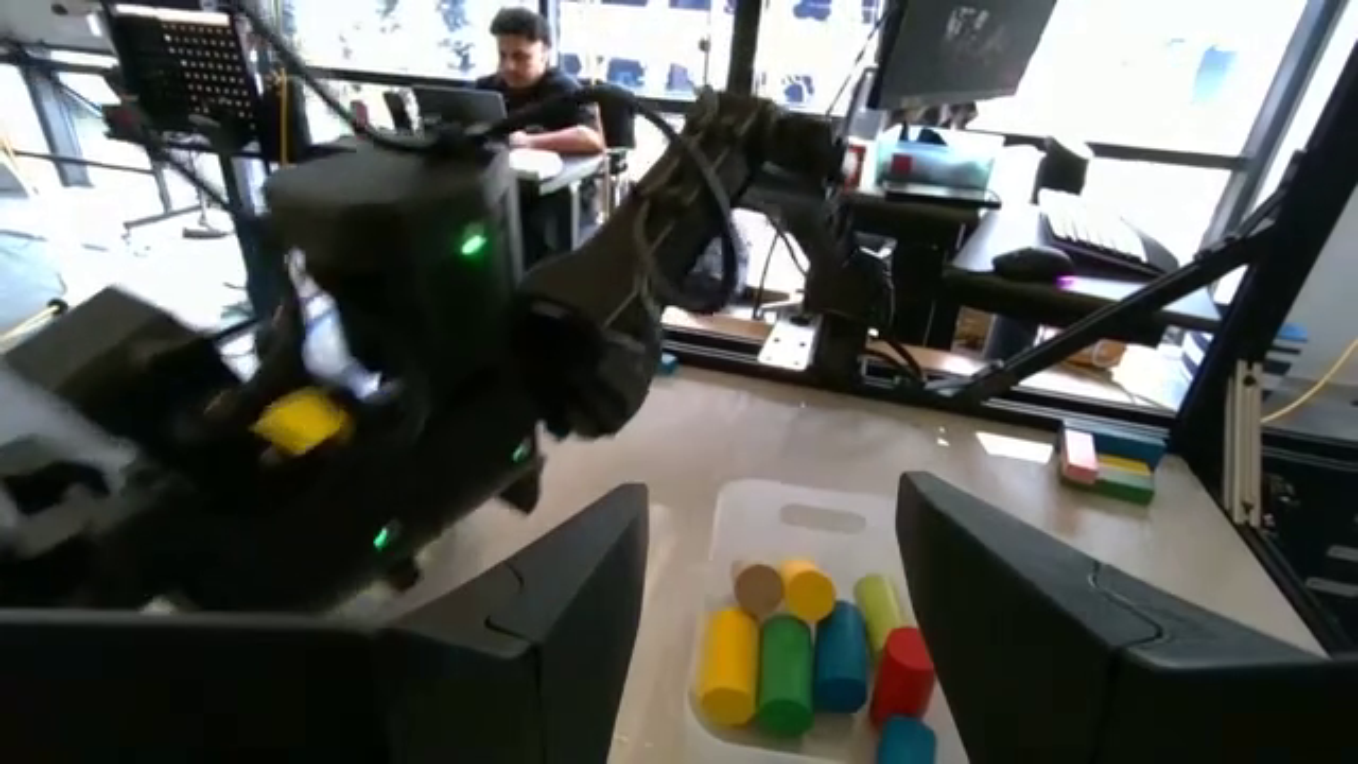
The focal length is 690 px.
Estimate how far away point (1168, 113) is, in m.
3.082
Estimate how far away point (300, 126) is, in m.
2.132
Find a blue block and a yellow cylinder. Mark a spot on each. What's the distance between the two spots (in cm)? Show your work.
Blue block: pixel (841, 629), depth ≈ 39.8 cm
Yellow cylinder: pixel (728, 669), depth ≈ 37.0 cm
Gap in the image plane ≈ 6.8 cm
Depth gap = 39.8 - 37.0 = 2.8 cm
Straight-line distance = sqrt(gap in the image plane^2 + depth gap^2) = sqrt(6.8^2 + 2.8^2) = 7.4 cm
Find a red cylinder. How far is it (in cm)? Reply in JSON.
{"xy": [902, 690], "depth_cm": 35.1}
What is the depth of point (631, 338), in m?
0.295
